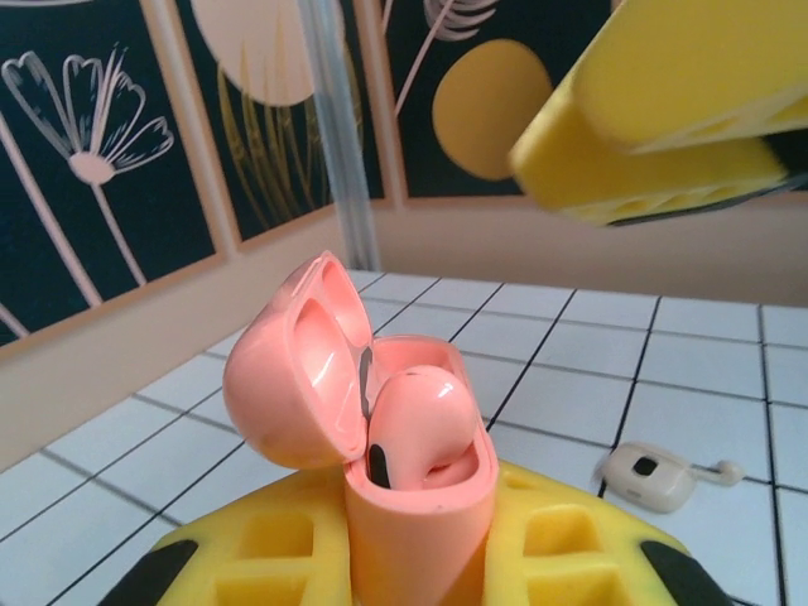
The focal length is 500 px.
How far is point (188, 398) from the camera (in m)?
0.543
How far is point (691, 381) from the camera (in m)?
0.445
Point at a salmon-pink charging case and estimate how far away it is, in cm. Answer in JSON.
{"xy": [337, 373], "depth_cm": 7.5}
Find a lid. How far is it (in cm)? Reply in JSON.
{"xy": [298, 365], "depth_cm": 5.9}
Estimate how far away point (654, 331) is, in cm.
53.3
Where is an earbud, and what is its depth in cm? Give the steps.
Location: (424, 417)
Endpoints: (369, 426), (475, 431)
Apparent size = sqrt((475 - 369)^2 + (431 - 426)^2) = 106 px
Physical size ≈ 1.5 cm
Depth = focal length * physical size / apparent size = 500 * 1.5 / 106 = 7.1 cm
